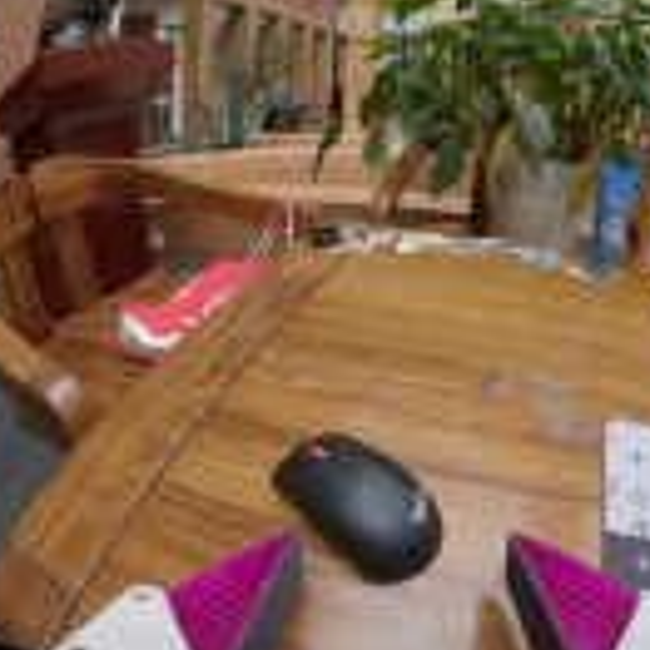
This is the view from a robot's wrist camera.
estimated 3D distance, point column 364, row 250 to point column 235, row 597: 503 mm.
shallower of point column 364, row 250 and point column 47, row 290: Point column 364, row 250.
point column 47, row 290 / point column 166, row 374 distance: 1513 mm.
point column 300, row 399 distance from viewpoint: 311 mm.
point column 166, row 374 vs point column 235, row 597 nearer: Point column 235, row 597.
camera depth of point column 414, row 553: 182 mm.
